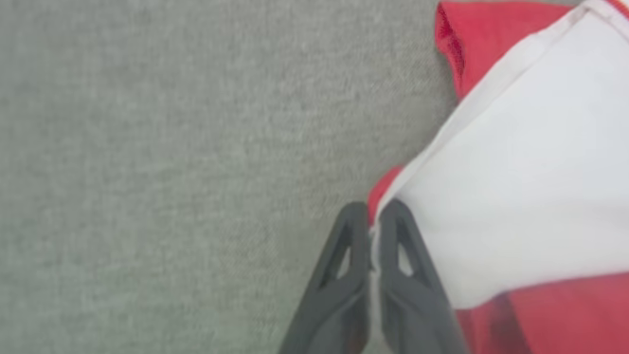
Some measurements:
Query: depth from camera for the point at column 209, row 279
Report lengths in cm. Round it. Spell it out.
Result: Fourteen centimetres.
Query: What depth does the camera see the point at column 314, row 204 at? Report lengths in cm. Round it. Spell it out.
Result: Fourteen centimetres.
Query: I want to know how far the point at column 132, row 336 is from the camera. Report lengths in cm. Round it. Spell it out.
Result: Fourteen centimetres.
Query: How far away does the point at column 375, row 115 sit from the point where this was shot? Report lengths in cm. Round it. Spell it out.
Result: Fifteen centimetres.
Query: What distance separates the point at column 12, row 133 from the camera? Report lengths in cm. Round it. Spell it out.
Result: Sixteen centimetres.
